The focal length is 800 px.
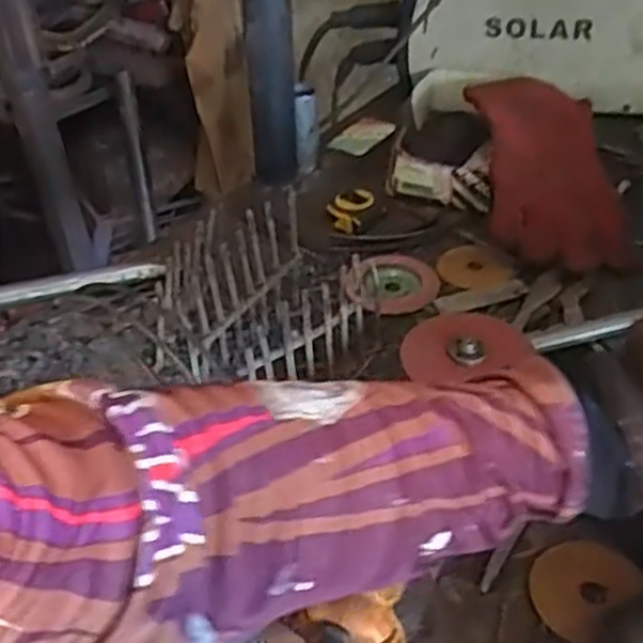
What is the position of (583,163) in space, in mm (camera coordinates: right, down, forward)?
(283, -170, 856)

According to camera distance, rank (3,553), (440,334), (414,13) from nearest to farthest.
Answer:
(3,553) < (440,334) < (414,13)

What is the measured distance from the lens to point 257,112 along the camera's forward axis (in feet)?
3.167

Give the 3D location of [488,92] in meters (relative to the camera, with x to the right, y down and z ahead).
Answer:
(0.205, -0.280, 0.970)

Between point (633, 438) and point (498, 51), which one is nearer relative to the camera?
point (633, 438)

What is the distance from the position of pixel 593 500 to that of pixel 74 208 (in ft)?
5.483

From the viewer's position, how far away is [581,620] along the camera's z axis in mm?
500

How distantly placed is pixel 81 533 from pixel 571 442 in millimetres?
213

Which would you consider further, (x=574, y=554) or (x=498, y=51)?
(x=498, y=51)

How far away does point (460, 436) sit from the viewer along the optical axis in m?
0.353

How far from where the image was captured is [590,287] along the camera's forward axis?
758mm

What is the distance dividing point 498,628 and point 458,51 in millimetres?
781

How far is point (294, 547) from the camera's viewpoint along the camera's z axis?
325mm

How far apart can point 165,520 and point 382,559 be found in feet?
0.342

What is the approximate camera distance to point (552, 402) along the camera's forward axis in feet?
1.189

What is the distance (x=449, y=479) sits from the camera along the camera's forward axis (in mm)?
346

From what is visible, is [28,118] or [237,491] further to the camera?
[28,118]

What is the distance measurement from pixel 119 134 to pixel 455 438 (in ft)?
5.171

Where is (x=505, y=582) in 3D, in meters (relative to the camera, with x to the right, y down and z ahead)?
(0.120, 0.170, 0.528)

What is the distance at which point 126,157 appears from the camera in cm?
180.4

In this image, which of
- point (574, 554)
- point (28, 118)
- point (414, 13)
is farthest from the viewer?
point (28, 118)

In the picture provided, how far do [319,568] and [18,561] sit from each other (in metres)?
0.135

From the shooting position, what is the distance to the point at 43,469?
255 millimetres
